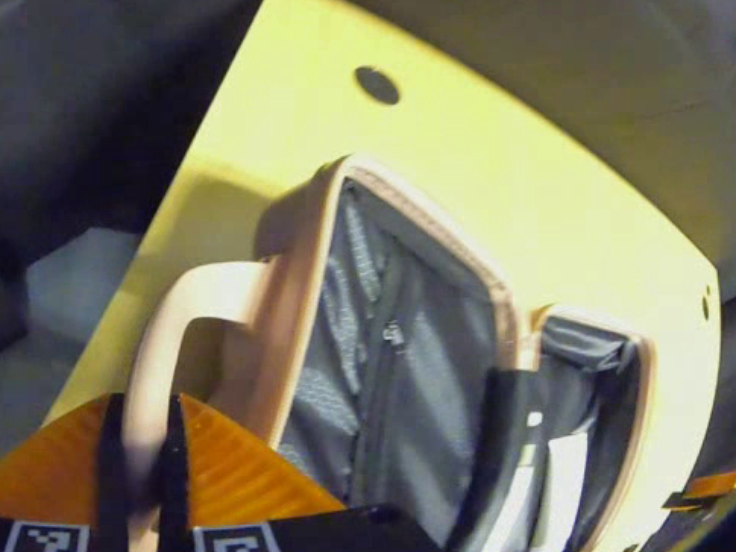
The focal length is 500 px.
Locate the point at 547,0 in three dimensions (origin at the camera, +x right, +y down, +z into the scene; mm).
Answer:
(218, -283, 407)

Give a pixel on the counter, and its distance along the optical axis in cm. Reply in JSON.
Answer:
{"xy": [468, 144], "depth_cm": 52.6}

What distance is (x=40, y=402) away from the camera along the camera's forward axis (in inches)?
29.12

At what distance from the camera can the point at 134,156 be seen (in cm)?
67.6

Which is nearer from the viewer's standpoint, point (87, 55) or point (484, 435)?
point (484, 435)

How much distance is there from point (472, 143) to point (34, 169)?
0.55 m

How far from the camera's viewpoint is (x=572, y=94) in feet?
1.81

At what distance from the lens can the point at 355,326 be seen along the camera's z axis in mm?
304

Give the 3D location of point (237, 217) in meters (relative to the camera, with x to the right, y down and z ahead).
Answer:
(-0.092, -0.047, 0.337)

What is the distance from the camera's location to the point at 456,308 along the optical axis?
0.35m

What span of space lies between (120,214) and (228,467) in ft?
2.75

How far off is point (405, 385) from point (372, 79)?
1.149ft

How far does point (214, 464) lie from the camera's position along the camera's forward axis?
10.6 cm

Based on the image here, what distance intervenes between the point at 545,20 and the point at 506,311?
1.102 feet

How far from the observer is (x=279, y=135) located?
0.39 m

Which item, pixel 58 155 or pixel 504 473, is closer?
pixel 504 473

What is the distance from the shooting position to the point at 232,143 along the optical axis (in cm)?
35.8

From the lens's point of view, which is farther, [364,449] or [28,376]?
[28,376]
